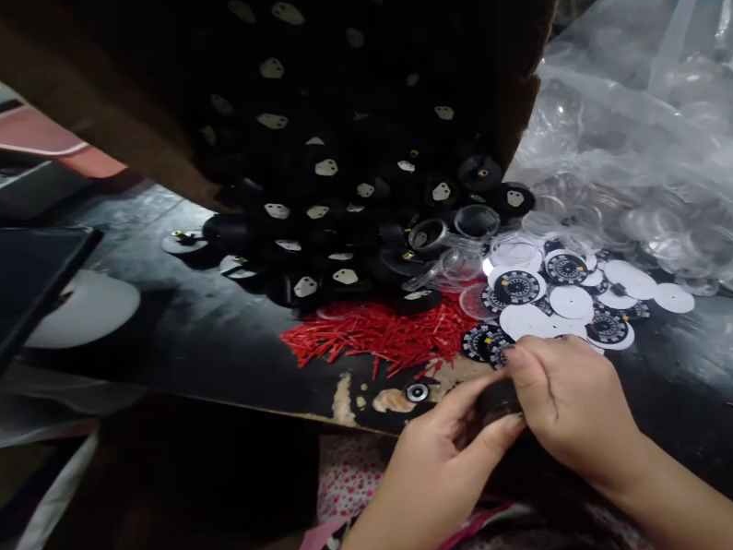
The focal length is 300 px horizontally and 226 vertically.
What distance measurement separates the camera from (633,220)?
0.233 meters

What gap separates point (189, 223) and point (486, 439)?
0.387 meters

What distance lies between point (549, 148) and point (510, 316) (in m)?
0.271

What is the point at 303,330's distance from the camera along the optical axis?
1.059 feet

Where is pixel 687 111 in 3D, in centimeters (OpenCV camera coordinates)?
(38.2, -27.9, 24.1)

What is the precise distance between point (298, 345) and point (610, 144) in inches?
18.39

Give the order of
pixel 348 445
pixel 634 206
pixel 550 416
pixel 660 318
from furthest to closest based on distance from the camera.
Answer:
pixel 348 445
pixel 634 206
pixel 660 318
pixel 550 416

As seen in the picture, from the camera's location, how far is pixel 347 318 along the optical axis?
0.306 metres

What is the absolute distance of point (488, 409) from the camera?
0.642ft

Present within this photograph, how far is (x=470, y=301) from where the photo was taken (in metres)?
0.283

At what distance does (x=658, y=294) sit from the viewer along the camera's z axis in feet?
0.770

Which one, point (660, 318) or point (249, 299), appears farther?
point (249, 299)

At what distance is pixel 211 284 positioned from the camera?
38.6cm

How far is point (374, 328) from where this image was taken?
28.9 cm

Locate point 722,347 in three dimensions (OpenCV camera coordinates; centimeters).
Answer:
(33.4, 10.2, 19.1)

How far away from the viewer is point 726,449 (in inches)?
6.37

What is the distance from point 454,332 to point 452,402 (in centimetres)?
9.3

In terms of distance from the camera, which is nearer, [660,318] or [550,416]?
[550,416]

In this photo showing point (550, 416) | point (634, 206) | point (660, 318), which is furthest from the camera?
point (634, 206)

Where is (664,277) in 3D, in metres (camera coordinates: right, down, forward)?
(0.320, 0.007, 0.240)

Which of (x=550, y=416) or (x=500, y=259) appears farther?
(x=500, y=259)

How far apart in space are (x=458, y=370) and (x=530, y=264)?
156 millimetres

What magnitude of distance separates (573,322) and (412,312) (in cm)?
15.8
